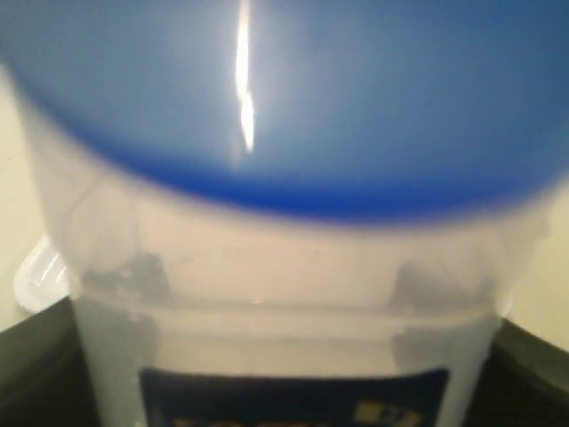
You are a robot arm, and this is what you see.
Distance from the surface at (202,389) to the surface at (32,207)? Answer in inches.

11.7 in

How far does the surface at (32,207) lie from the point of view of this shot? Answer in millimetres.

303 mm

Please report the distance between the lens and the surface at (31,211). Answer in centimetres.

30.0 cm

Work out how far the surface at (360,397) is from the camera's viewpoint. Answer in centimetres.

5.6 cm

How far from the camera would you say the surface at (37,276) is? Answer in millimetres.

241 mm

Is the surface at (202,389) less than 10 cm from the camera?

Yes

